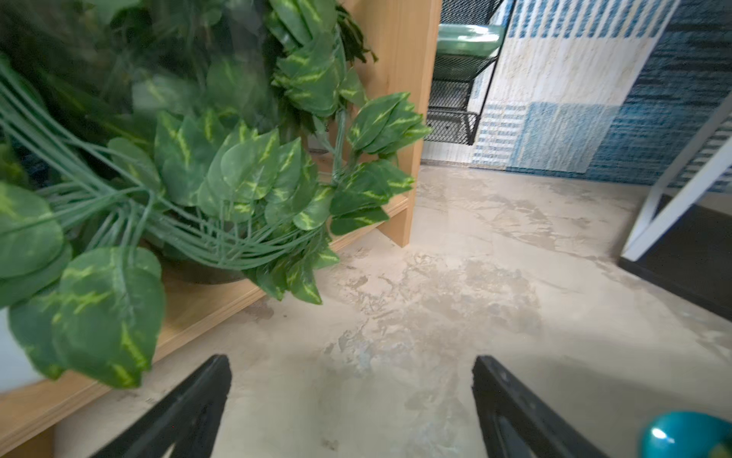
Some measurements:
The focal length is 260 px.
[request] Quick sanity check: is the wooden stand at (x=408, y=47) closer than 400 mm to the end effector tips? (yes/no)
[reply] yes
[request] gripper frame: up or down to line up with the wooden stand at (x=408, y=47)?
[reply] up
